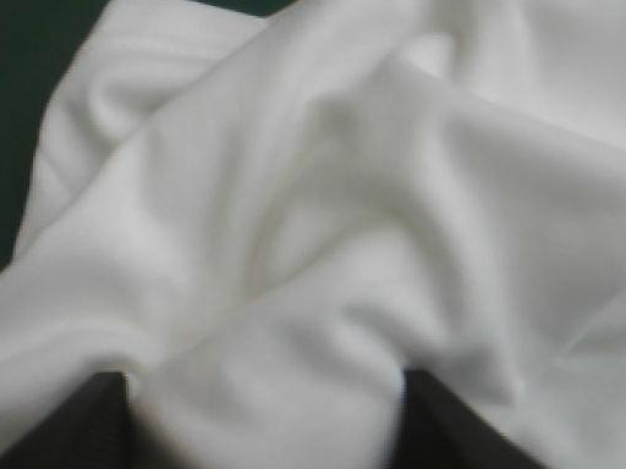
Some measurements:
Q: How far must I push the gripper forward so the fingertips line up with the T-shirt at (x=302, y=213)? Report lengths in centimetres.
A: The T-shirt at (x=302, y=213): 2.4 centimetres.
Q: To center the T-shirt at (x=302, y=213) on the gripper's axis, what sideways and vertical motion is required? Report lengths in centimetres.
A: It's 0.8 centimetres to the right and 3.5 centimetres up in the gripper's frame.
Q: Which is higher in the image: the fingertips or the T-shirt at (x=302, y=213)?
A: In the image, the T-shirt at (x=302, y=213) appears higher than the fingertips.
